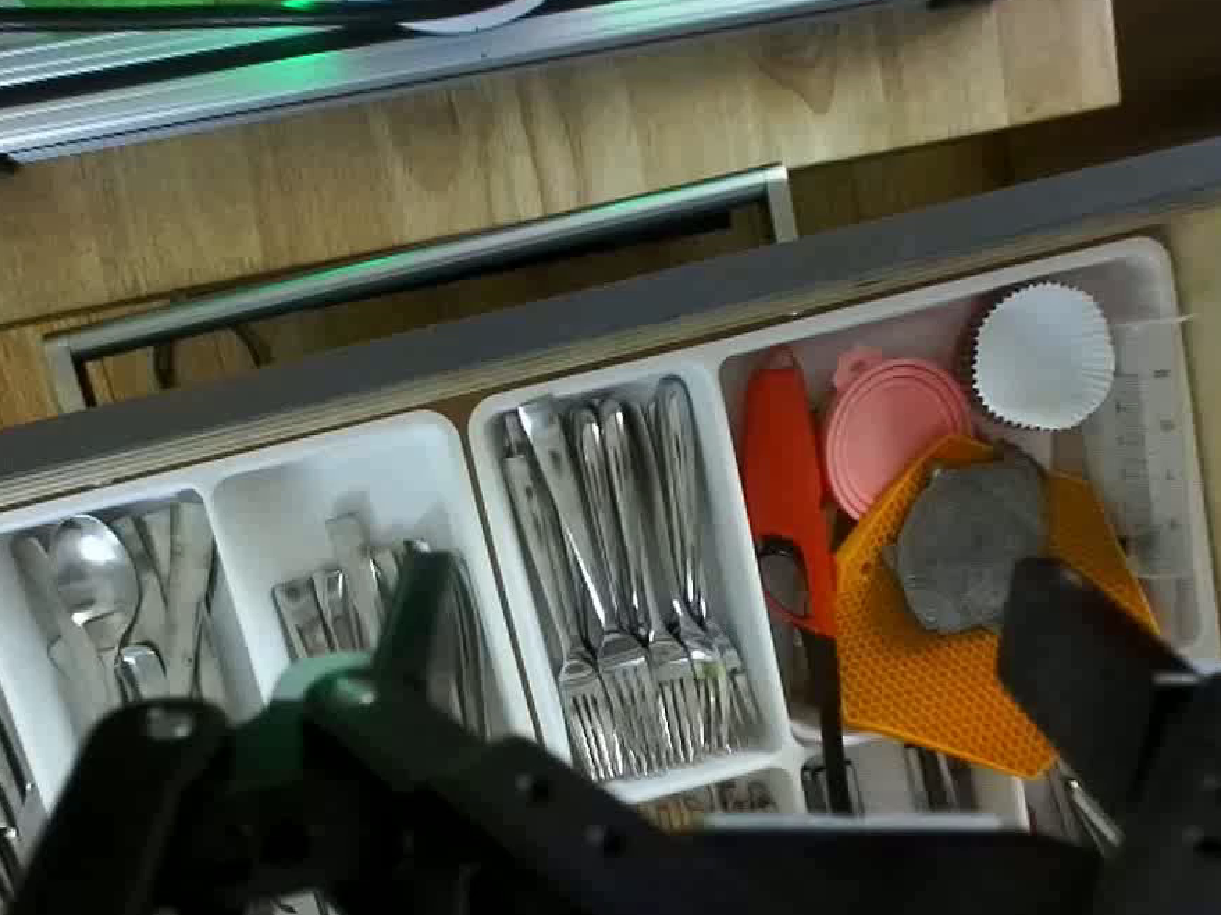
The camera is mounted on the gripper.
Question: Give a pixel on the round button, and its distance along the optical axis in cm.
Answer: Not visible

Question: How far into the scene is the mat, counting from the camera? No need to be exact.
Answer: 54 centimetres

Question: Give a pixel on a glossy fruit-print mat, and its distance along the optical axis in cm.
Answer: Not visible

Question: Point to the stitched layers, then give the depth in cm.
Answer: Not found

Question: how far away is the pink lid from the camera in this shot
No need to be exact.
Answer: 54 centimetres

